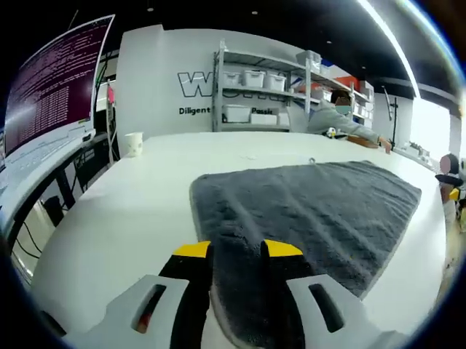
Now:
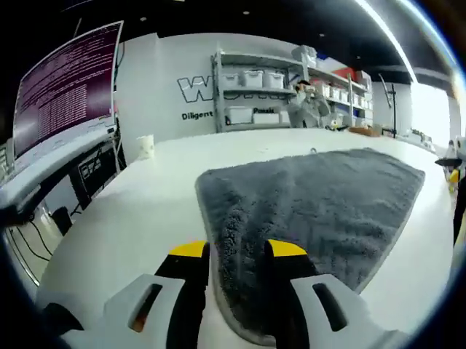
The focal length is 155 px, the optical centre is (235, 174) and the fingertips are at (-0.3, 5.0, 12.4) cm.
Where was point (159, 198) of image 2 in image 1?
[148, 203]
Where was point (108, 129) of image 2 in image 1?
[86, 135]
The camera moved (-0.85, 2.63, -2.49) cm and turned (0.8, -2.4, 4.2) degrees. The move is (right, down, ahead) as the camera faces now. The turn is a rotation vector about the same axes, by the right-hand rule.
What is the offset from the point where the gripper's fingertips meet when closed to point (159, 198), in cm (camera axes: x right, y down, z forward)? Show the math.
In image 1: (148, 203)
Lens distortion: too large to triangulate
Depth by eye ≈ 23.9 cm
Right of the camera ≈ -13.0 cm
Down from the camera ≈ 4.2 cm
From the fingertips = (right, down, depth) − fingertips = (-13.0, 4.2, 23.9) − (-0.3, 5.0, 12.4) = (-12.7, -0.8, 11.5) cm
If I closed now, would that point be between the fingertips? no
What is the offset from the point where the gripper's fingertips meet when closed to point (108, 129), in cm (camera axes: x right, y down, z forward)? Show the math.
In image 1: (86, 135)
Lens distortion: too large to triangulate
Depth by eye ≈ 15.7 cm
Right of the camera ≈ -18.0 cm
Down from the camera ≈ -6.4 cm
From the fingertips = (right, down, depth) − fingertips = (-18.0, -6.4, 15.7) − (-0.3, 5.0, 12.4) = (-17.7, -11.4, 3.3) cm
If I closed now, would that point be between the fingertips? no
